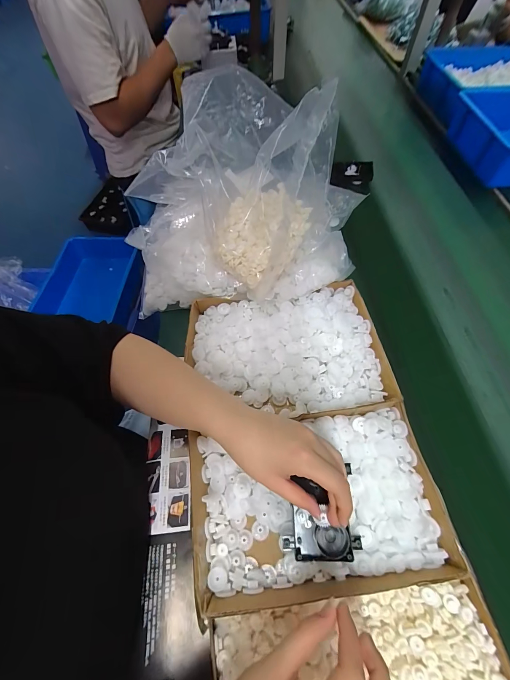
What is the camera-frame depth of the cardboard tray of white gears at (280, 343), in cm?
43.3
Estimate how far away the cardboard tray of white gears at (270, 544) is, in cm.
33.1
